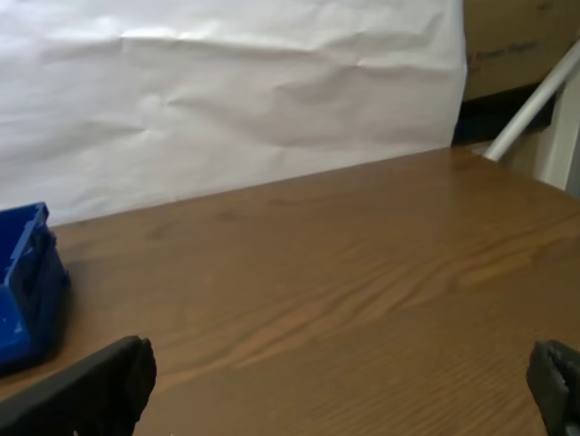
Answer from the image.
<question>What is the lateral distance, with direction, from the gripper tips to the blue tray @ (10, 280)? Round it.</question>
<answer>0.25 m to the left</answer>
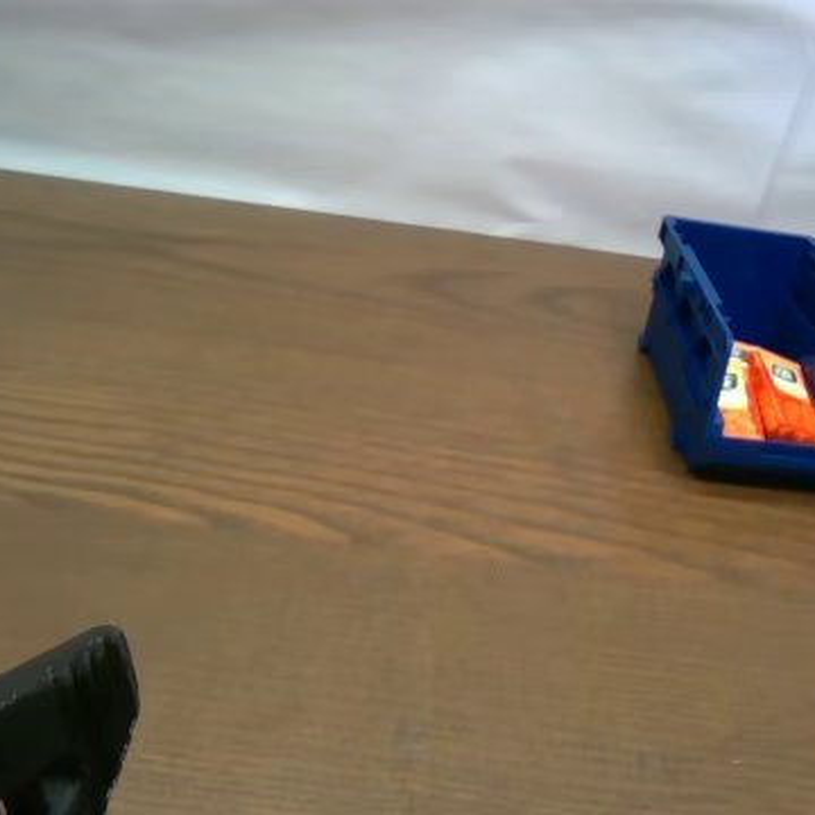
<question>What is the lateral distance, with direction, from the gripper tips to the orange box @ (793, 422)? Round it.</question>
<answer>0.15 m to the right</answer>
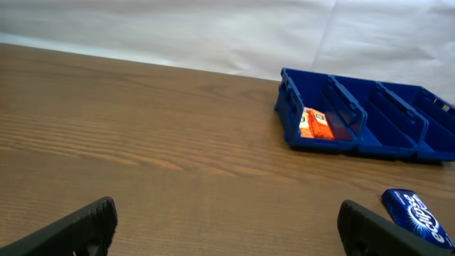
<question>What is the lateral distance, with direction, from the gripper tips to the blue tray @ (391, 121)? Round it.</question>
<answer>0.28 m to the right</answer>
